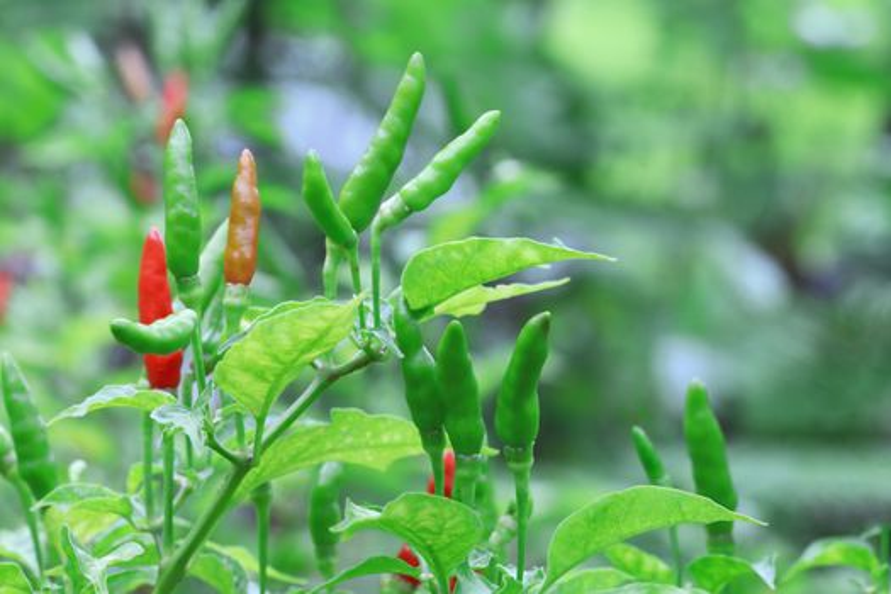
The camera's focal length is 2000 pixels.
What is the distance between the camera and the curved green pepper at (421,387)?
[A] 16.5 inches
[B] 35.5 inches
A

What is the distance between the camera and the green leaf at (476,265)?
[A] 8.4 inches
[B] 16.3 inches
B

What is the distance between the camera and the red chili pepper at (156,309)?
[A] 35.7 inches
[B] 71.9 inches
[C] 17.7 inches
C

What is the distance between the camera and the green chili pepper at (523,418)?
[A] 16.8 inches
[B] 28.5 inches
A

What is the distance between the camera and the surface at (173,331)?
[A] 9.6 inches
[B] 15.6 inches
B

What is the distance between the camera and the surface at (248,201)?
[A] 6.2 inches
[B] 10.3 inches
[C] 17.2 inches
C

